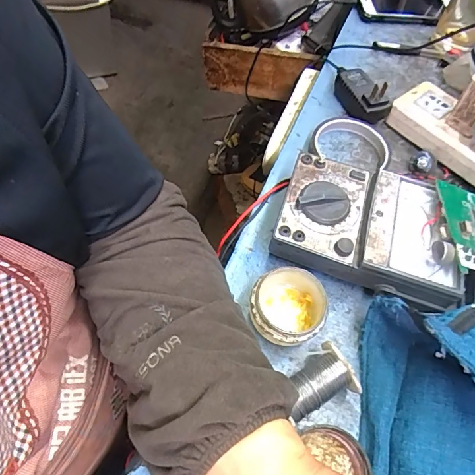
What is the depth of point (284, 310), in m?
0.329
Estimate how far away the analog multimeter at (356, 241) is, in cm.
38.2
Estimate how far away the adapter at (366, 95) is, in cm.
48.6
